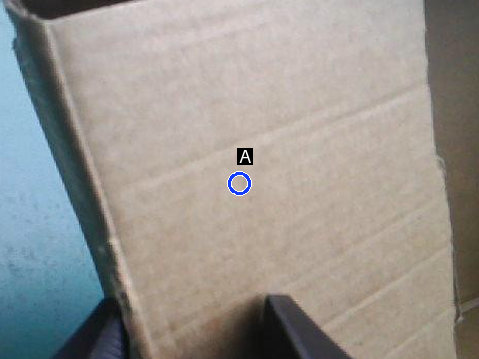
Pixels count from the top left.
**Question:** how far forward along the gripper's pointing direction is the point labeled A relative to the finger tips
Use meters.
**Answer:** 0.006 metres

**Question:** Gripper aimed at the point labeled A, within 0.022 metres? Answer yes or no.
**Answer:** No

